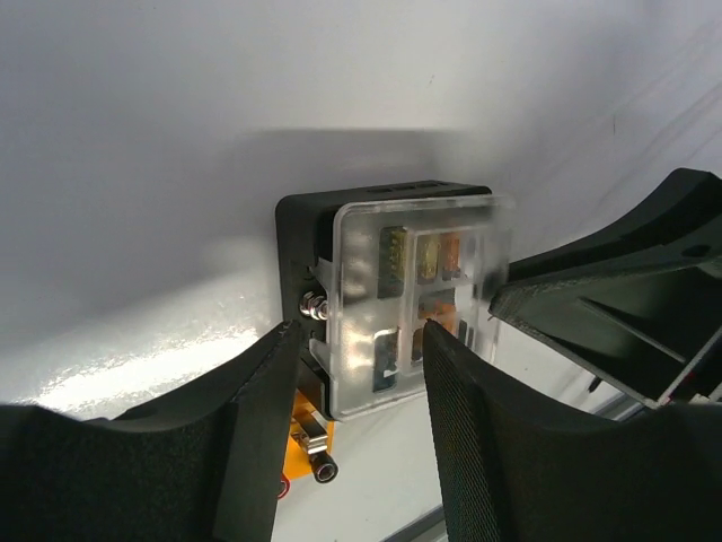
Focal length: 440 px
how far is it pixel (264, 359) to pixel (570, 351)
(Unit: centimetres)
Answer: 14.4 centimetres
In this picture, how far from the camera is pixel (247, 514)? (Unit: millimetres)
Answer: 81 millimetres
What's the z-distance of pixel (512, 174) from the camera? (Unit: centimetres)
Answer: 24.5 centimetres
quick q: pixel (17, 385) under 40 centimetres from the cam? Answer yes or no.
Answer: yes
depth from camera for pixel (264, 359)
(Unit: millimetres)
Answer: 106 millimetres
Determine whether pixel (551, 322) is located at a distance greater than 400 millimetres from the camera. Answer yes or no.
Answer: no
